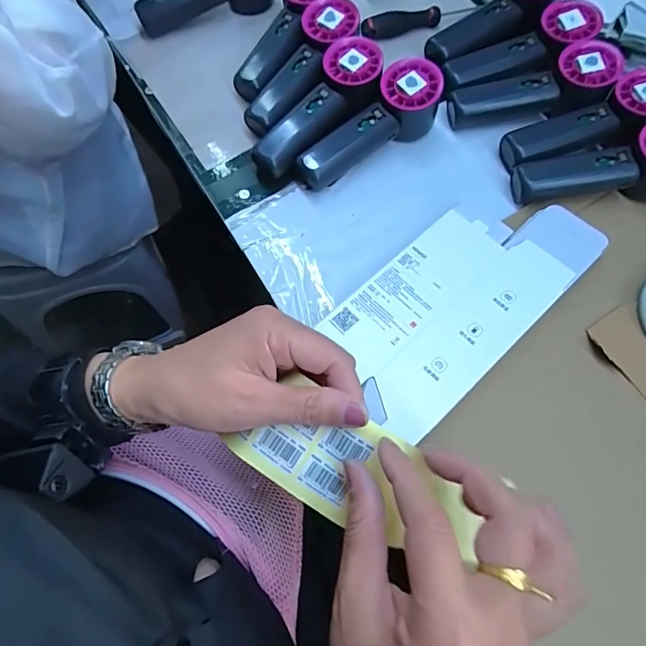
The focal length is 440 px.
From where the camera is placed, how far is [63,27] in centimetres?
41.9

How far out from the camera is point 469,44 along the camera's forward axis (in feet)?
1.533

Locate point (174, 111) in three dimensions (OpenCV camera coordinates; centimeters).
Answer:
(-15.6, -22.1, 46.4)

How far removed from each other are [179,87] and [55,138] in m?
0.139

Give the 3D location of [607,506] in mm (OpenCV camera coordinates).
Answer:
(216, 139, 338)

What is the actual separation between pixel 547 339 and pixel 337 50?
1.093ft

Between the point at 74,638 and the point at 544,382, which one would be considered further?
the point at 544,382

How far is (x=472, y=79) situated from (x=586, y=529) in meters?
0.422

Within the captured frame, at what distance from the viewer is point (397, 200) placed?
436 millimetres

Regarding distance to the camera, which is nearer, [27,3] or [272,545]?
[272,545]

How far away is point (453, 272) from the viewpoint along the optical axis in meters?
0.377

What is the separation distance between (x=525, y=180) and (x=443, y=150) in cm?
9.1

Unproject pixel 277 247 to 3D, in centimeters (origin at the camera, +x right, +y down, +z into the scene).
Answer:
(-4.3, -7.0, 41.4)

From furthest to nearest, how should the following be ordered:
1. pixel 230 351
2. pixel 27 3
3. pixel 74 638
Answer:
pixel 27 3, pixel 230 351, pixel 74 638

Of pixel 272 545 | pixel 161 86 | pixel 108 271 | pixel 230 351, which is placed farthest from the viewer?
pixel 108 271

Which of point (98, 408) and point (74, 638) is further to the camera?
point (98, 408)

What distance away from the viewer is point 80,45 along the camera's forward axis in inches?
17.10

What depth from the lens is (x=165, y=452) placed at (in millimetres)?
359

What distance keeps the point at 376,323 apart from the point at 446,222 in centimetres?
12.0

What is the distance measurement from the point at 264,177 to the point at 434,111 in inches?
7.36

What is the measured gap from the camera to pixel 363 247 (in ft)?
1.369

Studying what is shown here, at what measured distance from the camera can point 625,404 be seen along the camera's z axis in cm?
36.2

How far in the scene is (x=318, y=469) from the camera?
252mm
